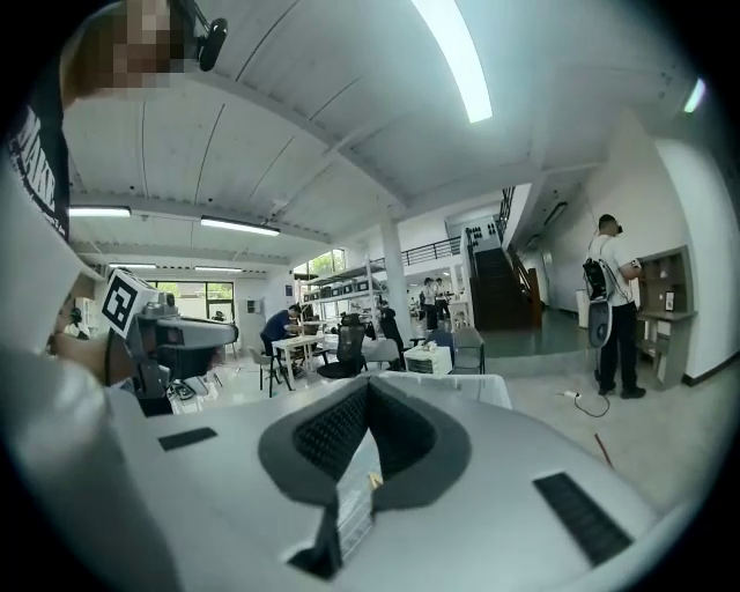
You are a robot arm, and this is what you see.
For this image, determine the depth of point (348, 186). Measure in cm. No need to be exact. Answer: 220 cm.
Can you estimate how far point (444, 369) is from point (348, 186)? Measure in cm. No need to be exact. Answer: 254 cm.
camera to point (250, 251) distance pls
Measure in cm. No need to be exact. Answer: 375 cm.
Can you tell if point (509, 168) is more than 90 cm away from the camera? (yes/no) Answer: Yes.
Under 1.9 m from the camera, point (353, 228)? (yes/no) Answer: No.
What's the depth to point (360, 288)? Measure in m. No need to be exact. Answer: 2.79 m.
